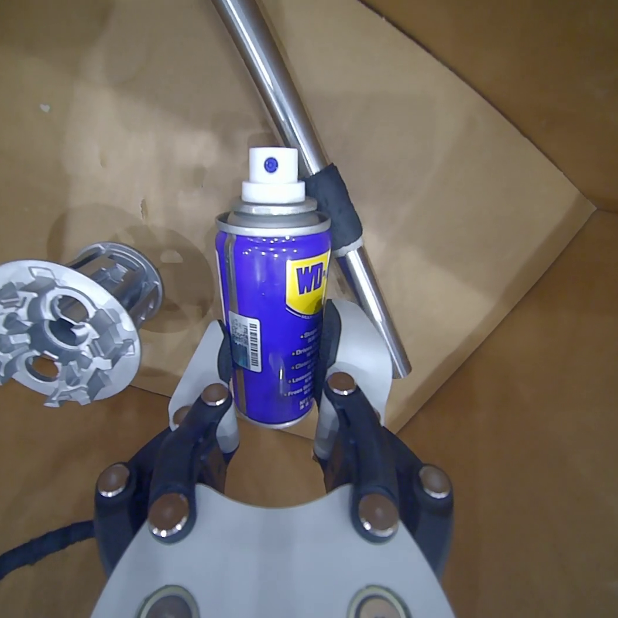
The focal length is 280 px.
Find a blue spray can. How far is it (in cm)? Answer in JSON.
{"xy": [267, 275], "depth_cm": 9.6}
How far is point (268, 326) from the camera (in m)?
0.10
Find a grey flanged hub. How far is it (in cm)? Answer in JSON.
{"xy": [56, 333], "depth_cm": 9.9}
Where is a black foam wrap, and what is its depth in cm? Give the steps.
Position in the image: (335, 192)
Edges: (318, 172), (351, 243)
Apparent size = sqrt((351 - 318)^2 + (243 - 172)^2) = 78 px
Physical size ≈ 3.3 cm
Distance = focal length * physical size / apparent size = 280 * 3.3 / 78 = 11.8 cm
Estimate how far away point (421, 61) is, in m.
0.11
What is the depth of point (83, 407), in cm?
15.0
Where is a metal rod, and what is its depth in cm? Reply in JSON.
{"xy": [284, 106], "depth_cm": 10.2}
